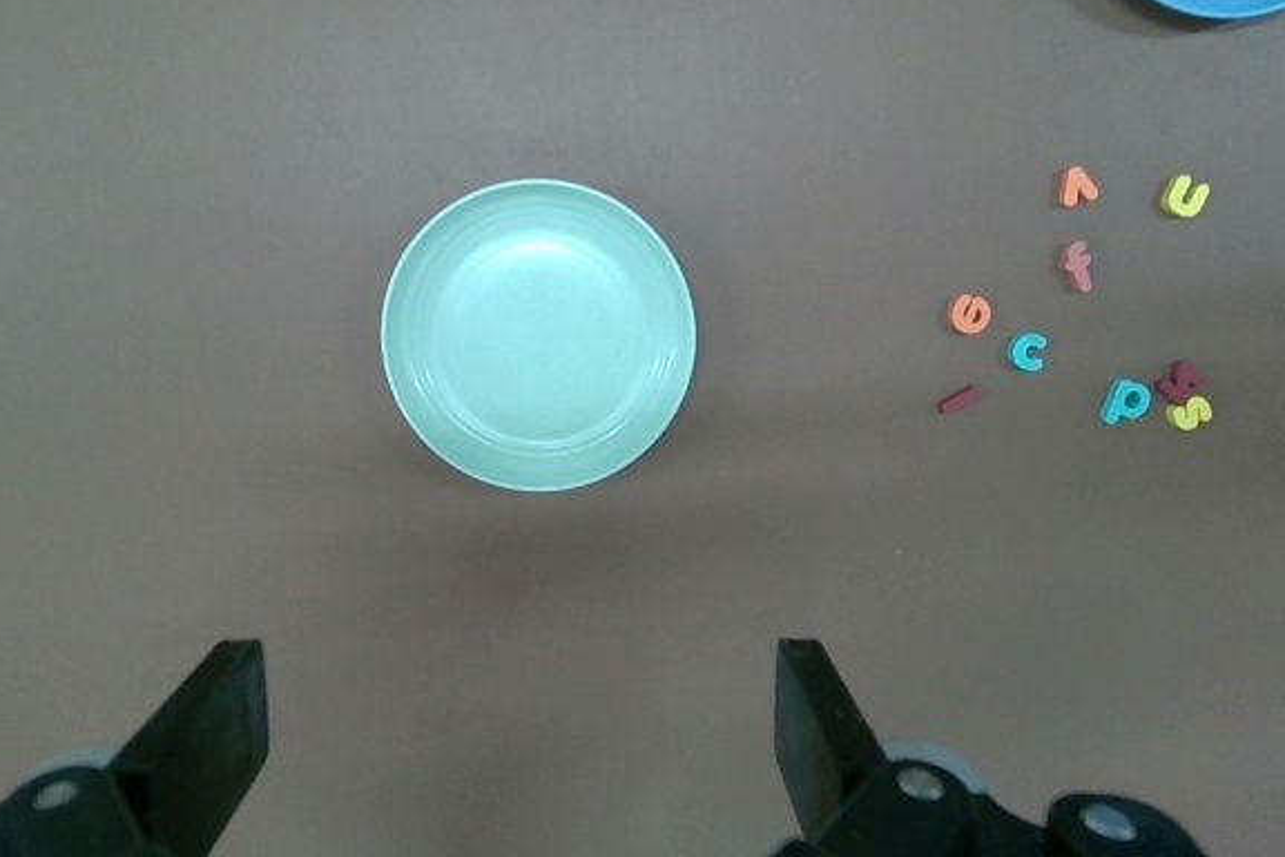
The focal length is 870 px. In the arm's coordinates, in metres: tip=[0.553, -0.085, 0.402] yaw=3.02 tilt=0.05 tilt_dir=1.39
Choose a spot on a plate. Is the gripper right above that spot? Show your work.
Plate: pixel (538, 315)
Where the gripper would land: (564, 343)
Gap right in the image ≈ -0.015 m
Gap up in the image ≈ 0.018 m
Image right, in the arm's axes = (cos(yaw), sin(yaw)) = (cos(3.02), sin(3.02)) = (-0.993, 0.121)
Image up, in the arm's axes = (-sin(yaw), cos(yaw)) = (-0.121, -0.993)
Move = gap right × image right + gap up × image up = -0.015 × (-0.993, 0.121) + 0.018 × (-0.121, -0.993) = (0.013, -0.020) m
New position = tip + move = (0.553, -0.085) + (0.013, -0.020) = (0.566, -0.105) m
Distance to move = √(0.013² + (-0.020)²) = 0.024 m
Lined up (within 0.02 m)? 0.024 ≥ 0.02, so no
